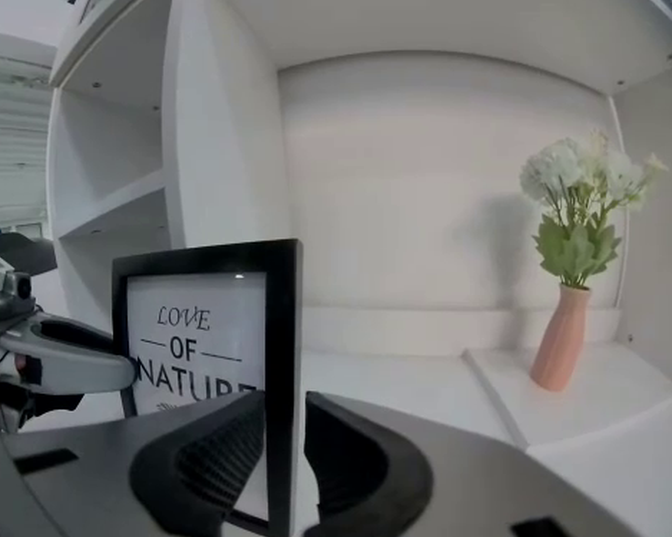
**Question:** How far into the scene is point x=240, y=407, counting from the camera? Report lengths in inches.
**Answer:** 3.0

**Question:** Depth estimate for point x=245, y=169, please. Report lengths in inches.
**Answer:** 8.9

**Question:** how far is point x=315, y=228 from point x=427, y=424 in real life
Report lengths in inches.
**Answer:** 12.6

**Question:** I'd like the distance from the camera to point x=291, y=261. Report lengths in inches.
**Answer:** 4.3

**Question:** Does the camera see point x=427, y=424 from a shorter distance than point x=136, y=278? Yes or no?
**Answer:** yes

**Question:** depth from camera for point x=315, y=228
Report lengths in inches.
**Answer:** 14.0

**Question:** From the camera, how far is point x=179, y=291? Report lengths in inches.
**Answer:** 4.3

